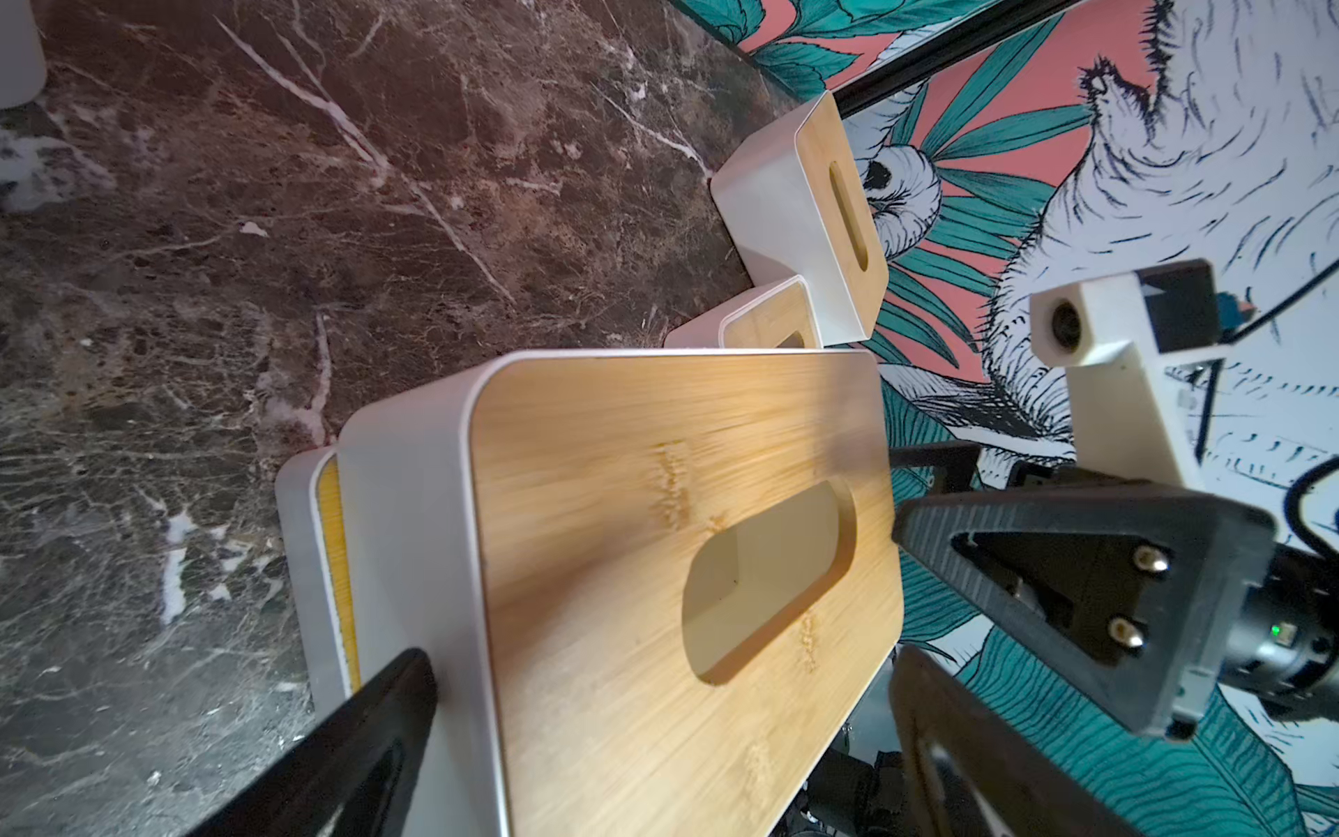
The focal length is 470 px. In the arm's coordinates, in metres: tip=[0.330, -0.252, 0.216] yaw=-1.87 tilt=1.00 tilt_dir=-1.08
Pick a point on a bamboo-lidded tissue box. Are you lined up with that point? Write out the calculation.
Bamboo-lidded tissue box: at (788, 193)
Where the gripper would land if lowered straight down: (619, 658)
Error right in the image: about 0.292 m
Error up in the image: about 0.284 m
Image right, in the arm's axes = (cos(yaw), sin(yaw)) = (cos(-1.87), sin(-1.87)) = (-0.295, -0.956)
Image up, in the arm's axes = (-sin(yaw), cos(yaw)) = (0.956, -0.295)
Move = error right * image right + error up * image up = 0.292 * (-0.295, -0.956) + 0.284 * (0.956, -0.295) = (0.185, -0.363) m
Target = tip + move = (0.330, -0.252) + (0.185, -0.363) = (0.515, -0.615) m
Length of the move = sqrt(0.185^2 + (-0.363)^2) = 0.407 m
Lined up (within 0.02 m)? 0.407 >= 0.02, so no
